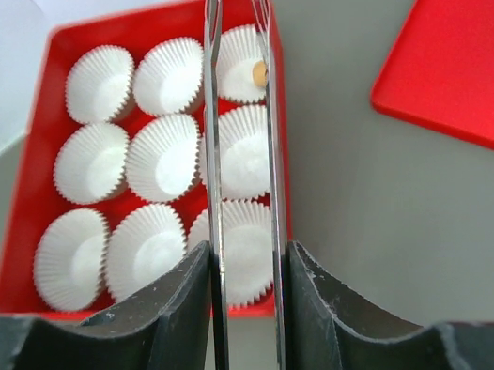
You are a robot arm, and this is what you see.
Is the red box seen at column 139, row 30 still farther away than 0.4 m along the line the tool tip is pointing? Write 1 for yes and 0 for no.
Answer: 0
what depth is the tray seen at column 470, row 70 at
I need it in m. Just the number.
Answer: 0.290
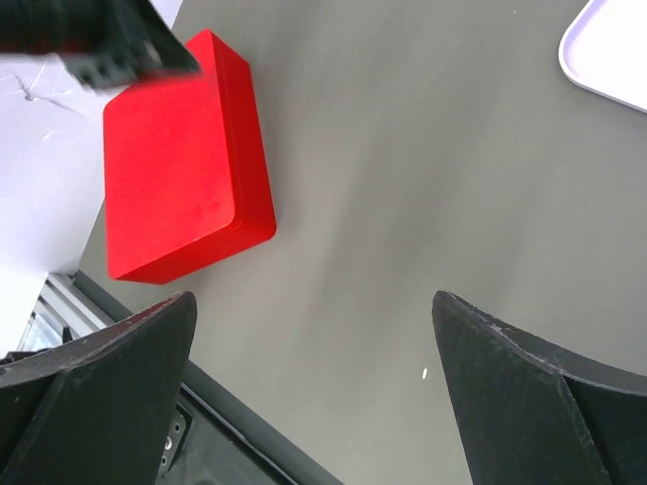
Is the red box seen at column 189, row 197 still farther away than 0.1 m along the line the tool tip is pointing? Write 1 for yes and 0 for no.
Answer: 1
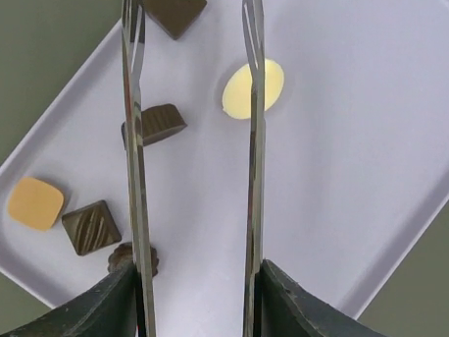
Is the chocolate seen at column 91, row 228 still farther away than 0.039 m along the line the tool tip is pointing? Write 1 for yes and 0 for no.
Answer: 1
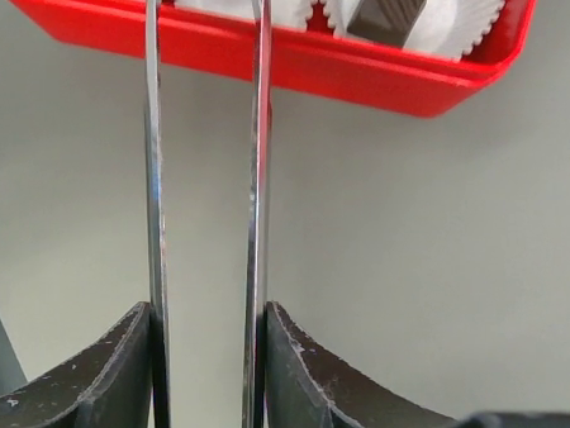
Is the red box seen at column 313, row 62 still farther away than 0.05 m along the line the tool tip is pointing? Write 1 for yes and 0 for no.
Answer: 1
